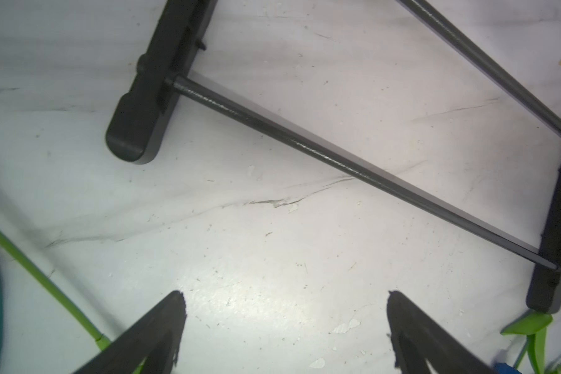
In the wrist camera view, aligning the jaws with the long green stem at column 84, row 323 takes a move of 152 millimeters left and 70 millimeters down.
Depth-wise, along the approach, the long green stem at column 84, row 323 lies in front of the fingers by 33 millimeters.
